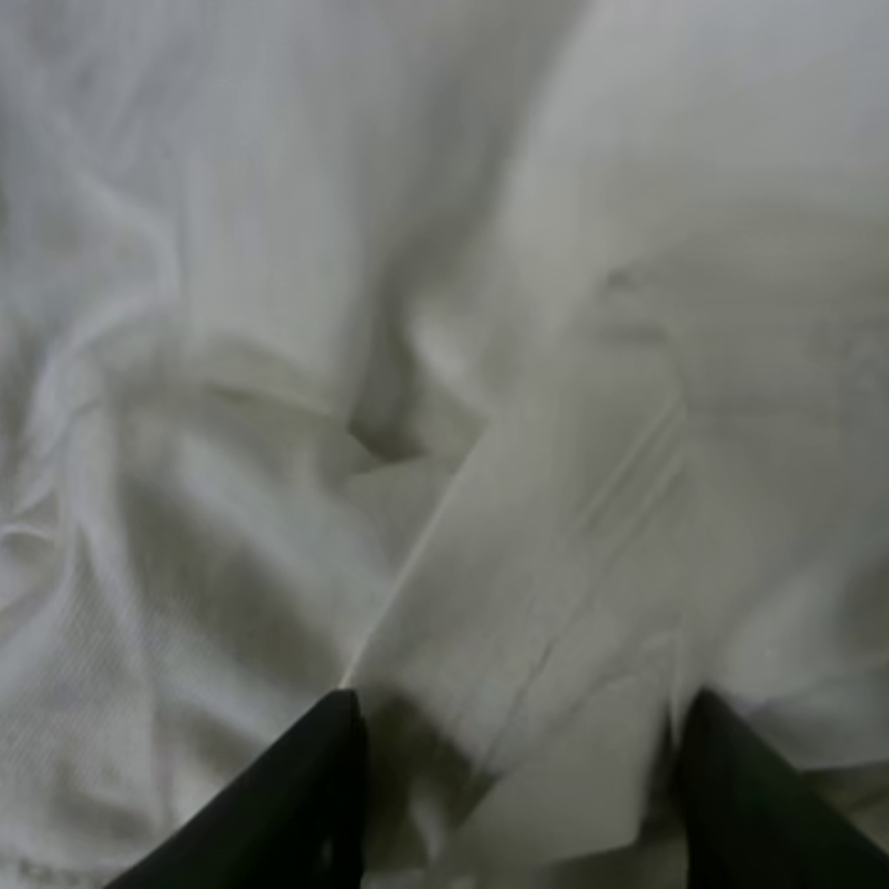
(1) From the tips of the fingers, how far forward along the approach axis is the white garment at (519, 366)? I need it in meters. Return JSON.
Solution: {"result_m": 0.025}
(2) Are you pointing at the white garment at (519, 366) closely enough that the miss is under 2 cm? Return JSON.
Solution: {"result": false}
